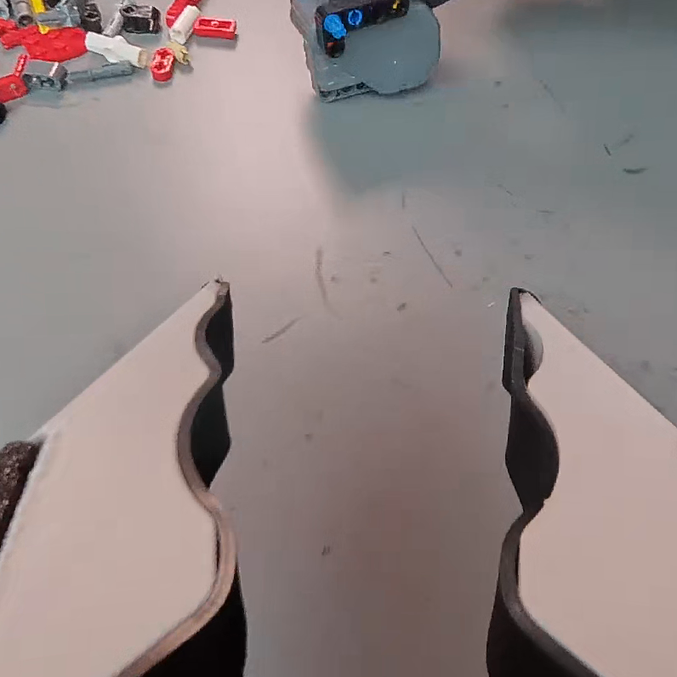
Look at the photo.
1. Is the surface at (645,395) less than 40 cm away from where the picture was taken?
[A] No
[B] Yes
[B]
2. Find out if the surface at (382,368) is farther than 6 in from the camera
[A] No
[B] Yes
[B]
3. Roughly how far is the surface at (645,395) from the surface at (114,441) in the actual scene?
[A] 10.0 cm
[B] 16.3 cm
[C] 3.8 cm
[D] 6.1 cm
[B]
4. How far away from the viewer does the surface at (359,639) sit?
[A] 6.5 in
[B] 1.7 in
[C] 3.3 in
[A]
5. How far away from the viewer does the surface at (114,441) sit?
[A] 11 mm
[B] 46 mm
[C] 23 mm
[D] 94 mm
[D]
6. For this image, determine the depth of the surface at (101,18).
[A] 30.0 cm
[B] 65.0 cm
[A]
